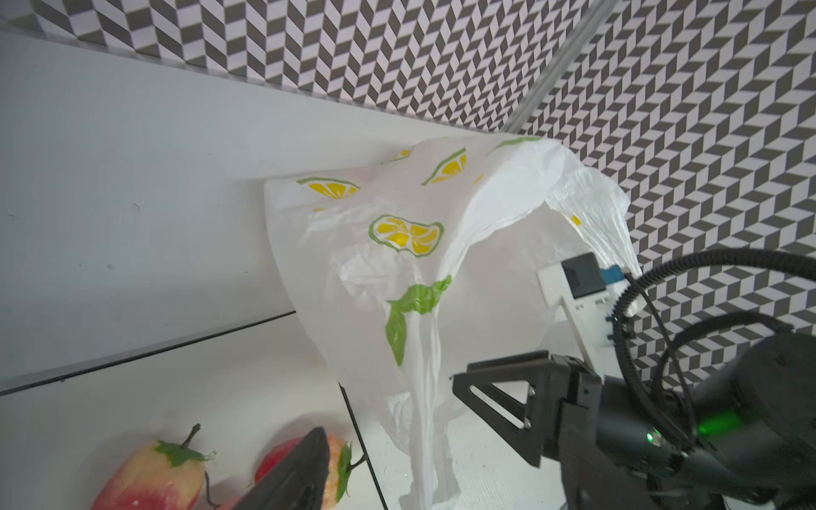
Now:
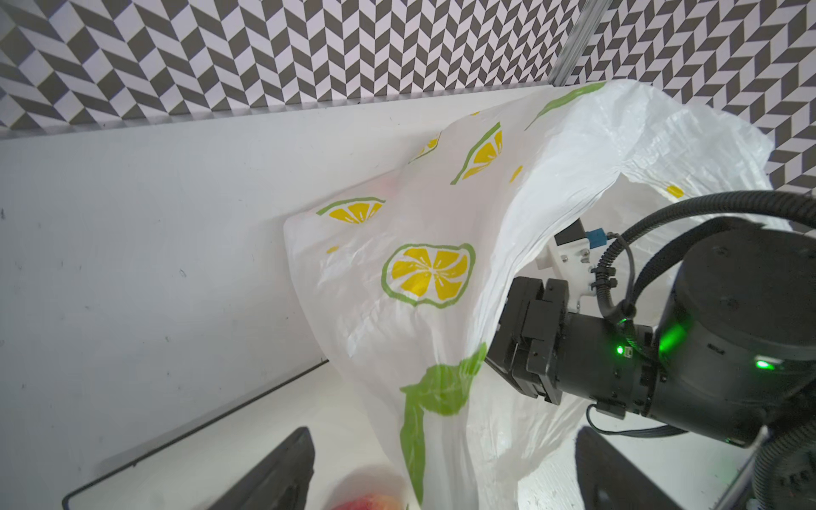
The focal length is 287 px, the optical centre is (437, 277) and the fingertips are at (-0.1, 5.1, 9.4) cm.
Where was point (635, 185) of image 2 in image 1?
[551, 211]
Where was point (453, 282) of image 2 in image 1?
[425, 245]
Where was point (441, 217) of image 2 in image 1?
[414, 204]
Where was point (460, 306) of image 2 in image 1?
[432, 256]
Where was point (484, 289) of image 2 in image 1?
[453, 244]
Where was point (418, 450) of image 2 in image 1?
[401, 333]
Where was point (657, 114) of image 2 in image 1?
[570, 167]
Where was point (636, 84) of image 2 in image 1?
[559, 145]
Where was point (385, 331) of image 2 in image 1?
[373, 265]
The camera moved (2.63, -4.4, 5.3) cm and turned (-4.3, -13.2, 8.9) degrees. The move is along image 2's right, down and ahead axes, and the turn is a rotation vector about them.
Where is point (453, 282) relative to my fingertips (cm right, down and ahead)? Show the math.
Same point in image 1: (425, 245)
Lens distortion: small
Corrected for the turn = (425, 245) rotated by (4.3, 13.2, -8.9) degrees = (485, 219)
Disparity in y = 219 - 282 = -63 px
Pixels from centre = 219 - 277 = -58 px
Depth = (focal length * move down - pixels from centre * move ahead) / disparity = (287 * (-4.4) - (-58) * 5.3) / (-63) = (-1262.8 - (-307.4)) / (-63) = -955.4 / (-63) = 15.2 cm
Right of the camera = (x - centre x) * depth / focal length = (453 - 437) * 15.2 / 287 = 0.8 cm
Down from the camera = (y - centre y) * depth / focal length = (282 - 277) * 15.2 / 287 = 0.3 cm
Offset = (right, down, depth) - fingertips = (0.8, 0.3, 15.2) - (-0.1, 5.1, 9.4) = (0.9, -4.8, 5.8) cm
Is that point where the fingertips would close? no
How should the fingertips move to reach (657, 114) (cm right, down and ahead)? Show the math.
Same point in image 1: (570, 167)
Lens distortion: small, but non-square pixels can throw off triangulation
Depth: about 19.6 cm
Right of the camera: about 15.0 cm
Down from the camera: about -10.6 cm
Offset = (right, down, depth) - fingertips = (15.0, -10.6, 19.6) - (-0.1, 5.1, 9.4) = (15.1, -15.7, 10.2) cm
Is that point where the fingertips would close? no
